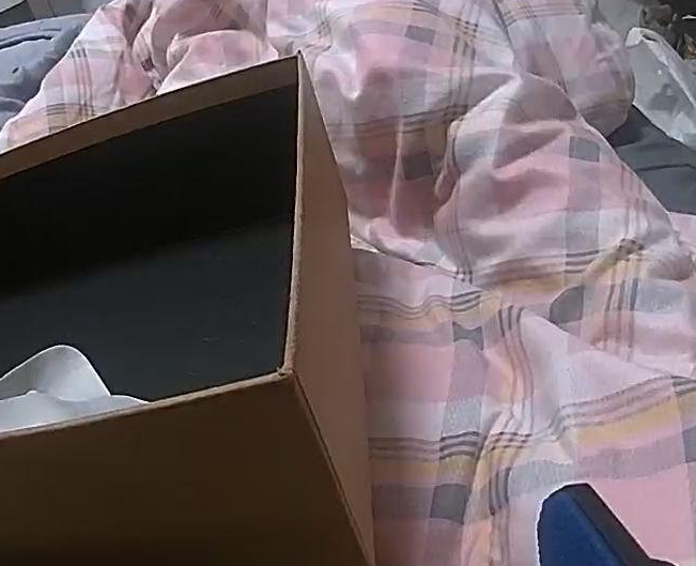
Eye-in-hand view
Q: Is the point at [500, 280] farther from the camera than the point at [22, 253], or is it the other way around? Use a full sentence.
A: Given the point at [500, 280] and the point at [22, 253], the farther one from the lens is the point at [22, 253].
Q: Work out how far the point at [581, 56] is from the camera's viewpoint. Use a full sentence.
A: The z-distance from the camera to the point at [581, 56] is 51 cm.
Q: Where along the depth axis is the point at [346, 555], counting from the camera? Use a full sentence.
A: The point at [346, 555] is at a depth of 16 cm.
